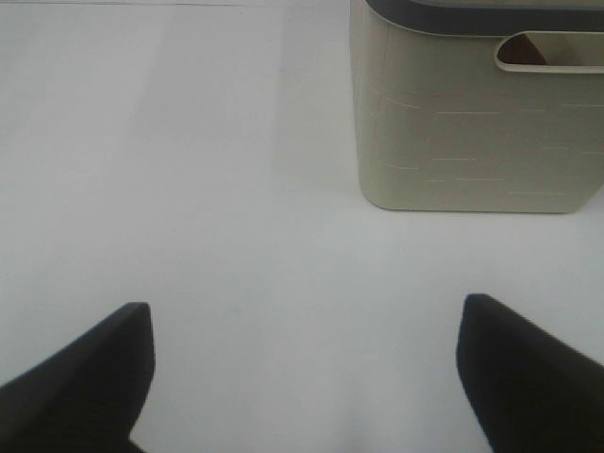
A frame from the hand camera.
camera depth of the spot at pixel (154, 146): 0.499m
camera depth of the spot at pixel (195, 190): 0.463m
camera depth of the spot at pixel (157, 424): 0.327m
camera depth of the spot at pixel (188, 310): 0.382m
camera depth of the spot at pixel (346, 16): 0.680m
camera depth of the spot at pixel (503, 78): 0.291m
